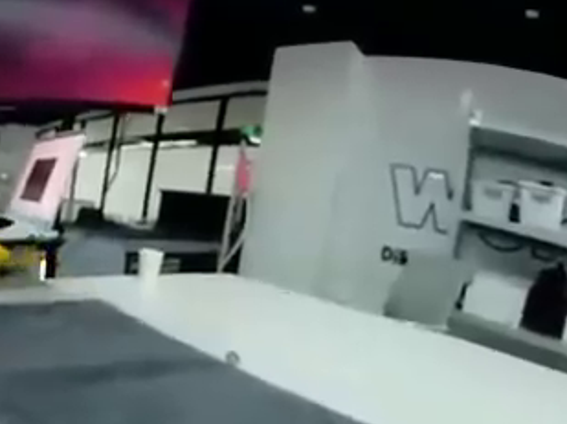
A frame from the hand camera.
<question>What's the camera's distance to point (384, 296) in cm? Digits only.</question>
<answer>283</answer>
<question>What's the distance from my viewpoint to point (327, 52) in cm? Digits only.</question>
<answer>314</answer>
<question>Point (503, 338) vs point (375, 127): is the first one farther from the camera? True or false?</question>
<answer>False.</answer>
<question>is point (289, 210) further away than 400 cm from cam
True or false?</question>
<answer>False.</answer>
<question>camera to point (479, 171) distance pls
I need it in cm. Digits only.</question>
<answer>253</answer>
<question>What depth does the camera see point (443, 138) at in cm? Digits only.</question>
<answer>277</answer>
